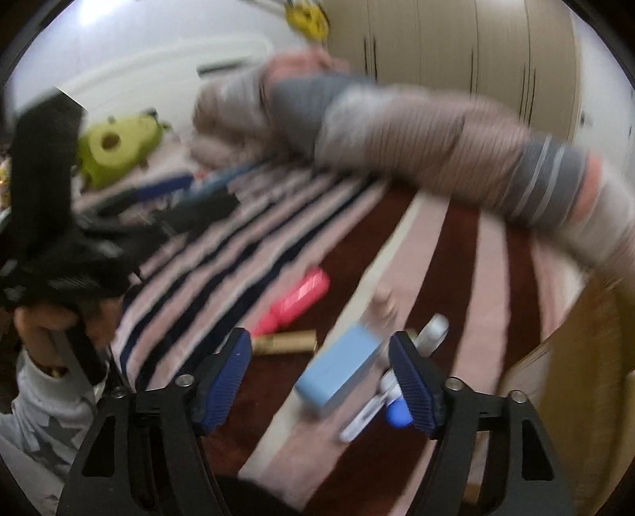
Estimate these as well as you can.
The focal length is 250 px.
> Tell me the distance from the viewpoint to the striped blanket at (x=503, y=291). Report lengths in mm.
287 millimeters
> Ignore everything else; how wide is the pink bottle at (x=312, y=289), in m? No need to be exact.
0.03 meters
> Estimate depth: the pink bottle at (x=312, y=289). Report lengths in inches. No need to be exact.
12 inches
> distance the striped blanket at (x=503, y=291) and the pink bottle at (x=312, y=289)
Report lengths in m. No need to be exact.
0.29 meters
